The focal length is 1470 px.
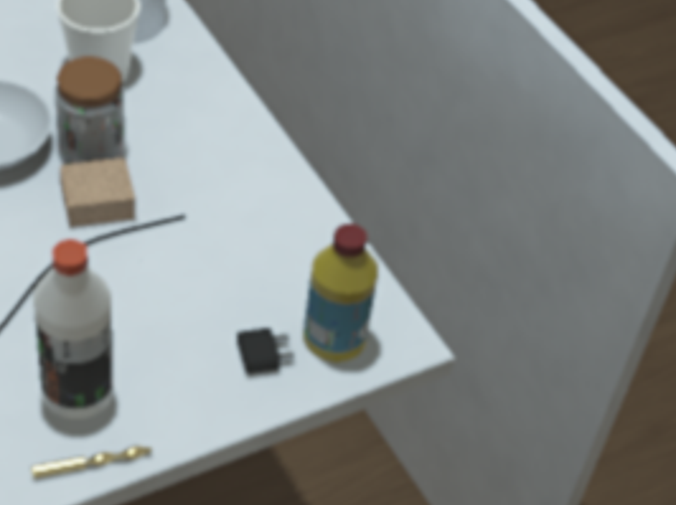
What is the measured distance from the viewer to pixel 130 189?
1463 mm

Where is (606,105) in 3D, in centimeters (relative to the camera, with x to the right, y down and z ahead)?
(26.0, -14.3, 146.9)

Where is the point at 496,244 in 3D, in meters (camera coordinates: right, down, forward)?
(0.184, -0.008, 1.735)

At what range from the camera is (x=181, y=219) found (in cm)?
148.4

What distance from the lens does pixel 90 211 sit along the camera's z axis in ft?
4.765

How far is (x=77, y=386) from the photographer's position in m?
1.270

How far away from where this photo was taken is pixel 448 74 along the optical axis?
1714 millimetres

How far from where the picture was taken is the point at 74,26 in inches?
60.32

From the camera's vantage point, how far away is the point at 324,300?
52.09 inches

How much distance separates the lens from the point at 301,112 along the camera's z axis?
2.103 metres

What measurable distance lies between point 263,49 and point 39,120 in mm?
668

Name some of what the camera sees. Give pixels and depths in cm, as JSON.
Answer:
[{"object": "bottle", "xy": [341, 295], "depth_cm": 131.0}, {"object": "jar", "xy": [90, 110], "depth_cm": 145.6}]
